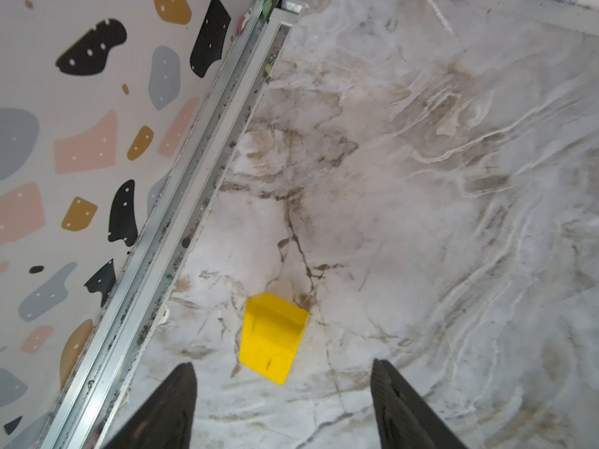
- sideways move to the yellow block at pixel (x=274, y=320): Left by 4 mm
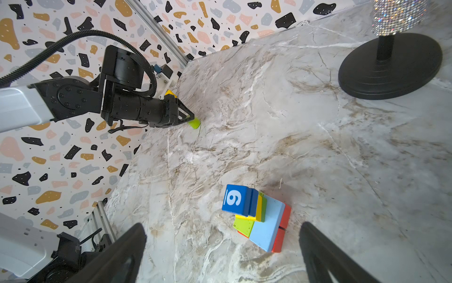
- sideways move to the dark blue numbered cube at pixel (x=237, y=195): Right by 20 mm
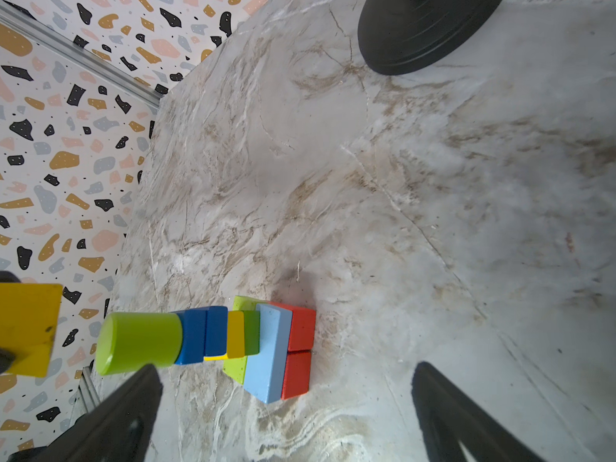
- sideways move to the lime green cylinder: Left by 79 mm
